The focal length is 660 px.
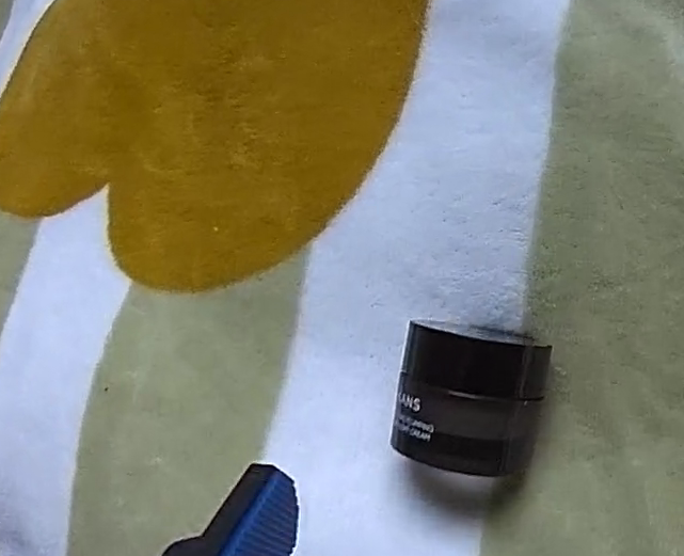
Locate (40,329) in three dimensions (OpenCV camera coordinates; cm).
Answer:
(-12.5, 2.0, 24.9)

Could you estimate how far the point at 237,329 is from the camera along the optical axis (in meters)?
0.206

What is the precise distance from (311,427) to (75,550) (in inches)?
4.65

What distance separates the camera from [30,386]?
0.245m

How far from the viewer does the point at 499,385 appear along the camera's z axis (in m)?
0.147

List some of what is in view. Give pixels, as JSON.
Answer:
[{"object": "squat black cream jar", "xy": [470, 395]}]

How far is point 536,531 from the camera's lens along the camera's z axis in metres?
0.149

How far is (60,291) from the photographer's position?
0.813ft

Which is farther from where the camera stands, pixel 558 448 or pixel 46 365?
pixel 46 365

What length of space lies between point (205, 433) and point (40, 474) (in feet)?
0.307

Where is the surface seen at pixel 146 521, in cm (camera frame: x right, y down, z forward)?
(-6.8, 7.8, 20.1)

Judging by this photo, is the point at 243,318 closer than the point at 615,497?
No

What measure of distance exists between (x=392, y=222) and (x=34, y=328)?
160mm

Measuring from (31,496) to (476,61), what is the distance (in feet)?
0.762

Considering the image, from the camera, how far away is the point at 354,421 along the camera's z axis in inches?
7.06

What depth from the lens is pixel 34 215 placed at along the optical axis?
0.273m

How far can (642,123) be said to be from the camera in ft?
0.520
